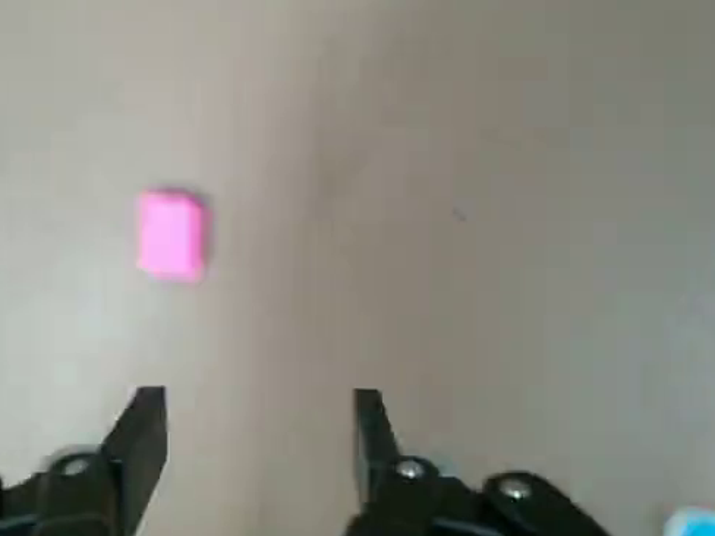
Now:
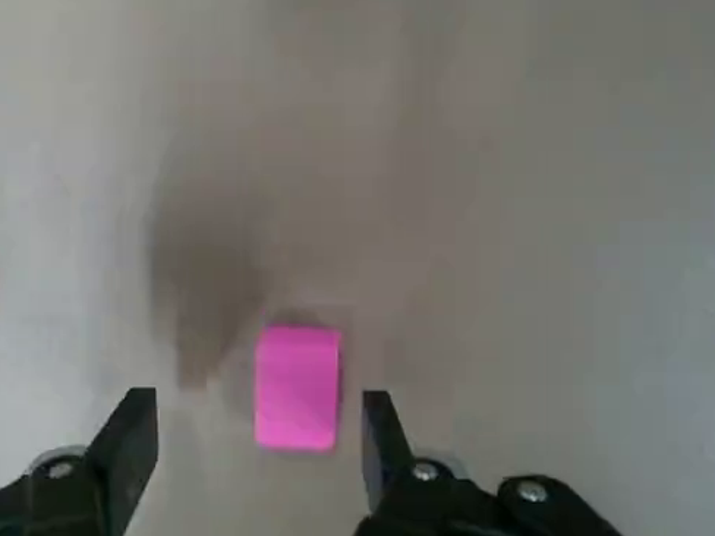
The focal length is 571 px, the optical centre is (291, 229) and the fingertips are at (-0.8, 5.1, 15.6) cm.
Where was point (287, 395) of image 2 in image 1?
[164, 241]
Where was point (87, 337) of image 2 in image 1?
[39, 204]
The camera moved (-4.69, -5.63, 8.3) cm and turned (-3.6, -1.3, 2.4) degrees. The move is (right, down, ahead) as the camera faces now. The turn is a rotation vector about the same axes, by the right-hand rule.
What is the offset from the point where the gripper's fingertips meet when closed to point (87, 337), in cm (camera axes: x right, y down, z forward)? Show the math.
Match in image 1: (39, 204)
Lens distortion: small
Without the rotation = (39, 204) rotated by (3.6, 1.3, -2.4) degrees = (52, 179)
Shift in y = 179 − 337 = -158 px
Pixels from centre = 179 − 229 = -50 px
Depth = (focal length × move down − pixels from centre × move ahead) ÷ shift = (571 × (-5.63) − (-50) × 8.3) ÷ (-158) = (-3214.73 − (-415)) ÷ (-158) = -2799.73 ÷ (-158) = 17.7 cm
Right of the camera = (x − centre x) × depth ÷ focal length = (87 − 291) × 17.7 ÷ 571 = -6.3 cm
Down from the camera = (y − centre y) × depth ÷ focal length = (337 − 229) × 17.7 ÷ 571 = 3.3 cm
From the fingertips = (right, down, depth) − fingertips = (-6.3, 3.3, 17.7) − (-0.8, 5.1, 15.6) = (-5.5, -1.8, 2.1) cm
Is that point where the fingertips would close? no
